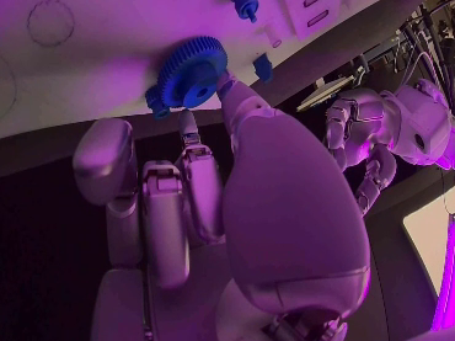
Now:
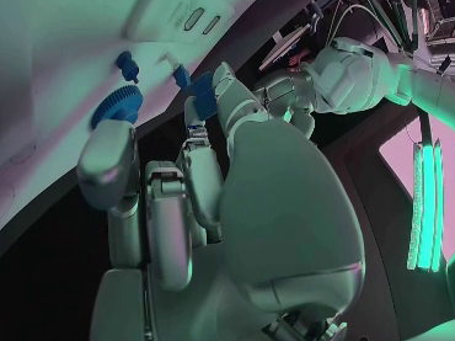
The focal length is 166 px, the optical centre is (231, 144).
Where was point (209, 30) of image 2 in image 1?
[313, 23]
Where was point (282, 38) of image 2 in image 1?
[324, 84]
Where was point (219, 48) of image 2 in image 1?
[294, 61]
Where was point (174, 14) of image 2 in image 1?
out of view
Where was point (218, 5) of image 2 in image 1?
out of view
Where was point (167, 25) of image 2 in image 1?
out of view
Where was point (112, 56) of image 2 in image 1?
out of view
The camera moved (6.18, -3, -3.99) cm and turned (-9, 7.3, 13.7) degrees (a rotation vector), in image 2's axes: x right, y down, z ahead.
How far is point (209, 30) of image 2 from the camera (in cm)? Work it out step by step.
Match in image 1: (313, 23)
Lens distortion: too large to triangulate
Depth ≈ 16.9 cm
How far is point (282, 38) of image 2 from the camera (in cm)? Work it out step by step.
Match in image 1: (324, 84)
Lens distortion: too large to triangulate
Depth ≈ 132.0 cm
